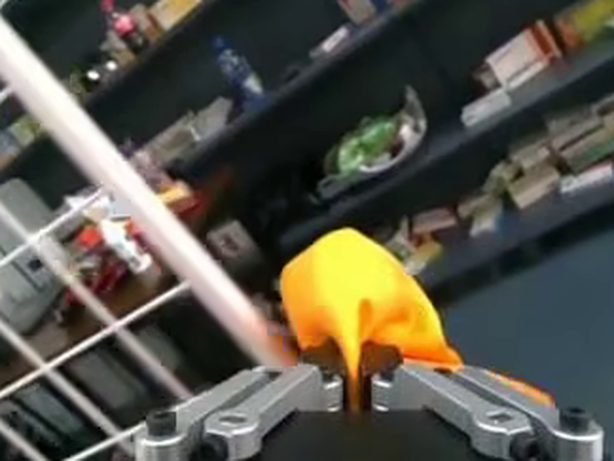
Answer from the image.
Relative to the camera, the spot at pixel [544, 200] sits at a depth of 6 ft.
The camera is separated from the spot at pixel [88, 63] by 6 ft.
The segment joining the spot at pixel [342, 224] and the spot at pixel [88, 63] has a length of 3 ft.
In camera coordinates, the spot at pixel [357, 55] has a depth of 6 ft.
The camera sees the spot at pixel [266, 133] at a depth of 7 ft.
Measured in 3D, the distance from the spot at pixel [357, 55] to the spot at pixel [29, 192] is 4 ft.
